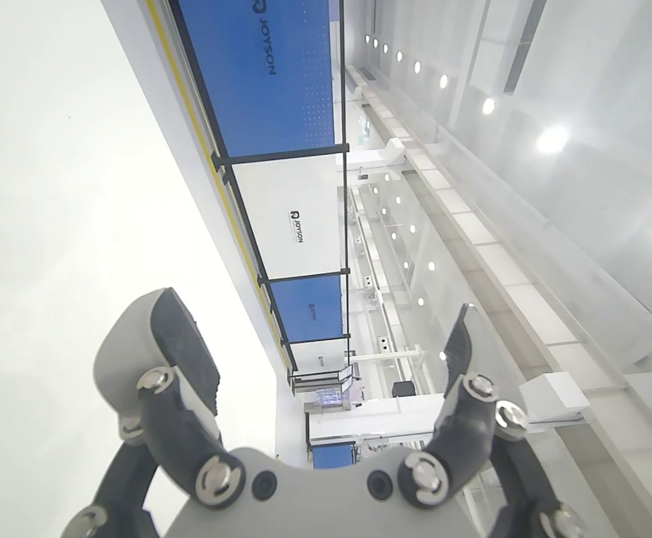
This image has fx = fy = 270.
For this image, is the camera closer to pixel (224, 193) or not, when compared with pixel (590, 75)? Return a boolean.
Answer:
True
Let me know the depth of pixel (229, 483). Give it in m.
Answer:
0.06 meters.
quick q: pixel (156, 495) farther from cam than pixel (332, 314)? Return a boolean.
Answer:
False
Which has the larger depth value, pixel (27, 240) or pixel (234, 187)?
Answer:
Pixel (234, 187).
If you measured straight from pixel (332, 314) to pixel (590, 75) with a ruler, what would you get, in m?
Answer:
3.63 meters.
